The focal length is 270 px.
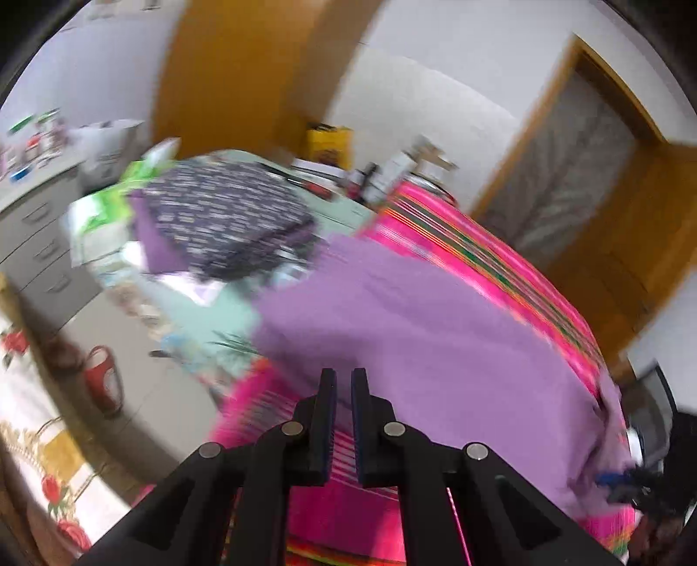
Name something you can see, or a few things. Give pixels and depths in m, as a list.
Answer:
- purple garment (435, 331): 0.212 m
- pink striped blanket (501, 256): 0.527 m
- dark patterned folded garment (226, 217): 0.337 m

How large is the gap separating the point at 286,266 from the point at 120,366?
2.485 feet

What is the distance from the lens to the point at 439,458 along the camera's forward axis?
0.193ft

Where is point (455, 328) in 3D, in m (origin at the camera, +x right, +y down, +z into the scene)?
(0.097, 0.020, 0.224)

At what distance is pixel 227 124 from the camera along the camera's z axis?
81.8 cm

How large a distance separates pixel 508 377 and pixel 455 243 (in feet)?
0.923

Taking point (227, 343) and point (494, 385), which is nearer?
point (494, 385)

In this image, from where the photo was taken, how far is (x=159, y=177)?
0.307 meters

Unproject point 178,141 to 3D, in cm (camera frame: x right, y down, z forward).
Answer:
(-74.9, -73.6, 85.1)

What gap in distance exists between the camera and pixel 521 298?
1.363 ft

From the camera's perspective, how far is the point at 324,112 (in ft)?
3.796

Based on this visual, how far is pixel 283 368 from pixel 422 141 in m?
1.389

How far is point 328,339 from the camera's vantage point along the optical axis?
0.166 meters

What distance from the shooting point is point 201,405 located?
71.2 cm

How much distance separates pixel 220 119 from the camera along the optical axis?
798 mm

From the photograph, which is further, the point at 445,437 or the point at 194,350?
the point at 194,350

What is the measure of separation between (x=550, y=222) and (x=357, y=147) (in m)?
1.392

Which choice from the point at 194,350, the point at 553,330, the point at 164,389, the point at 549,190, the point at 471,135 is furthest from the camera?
the point at 549,190
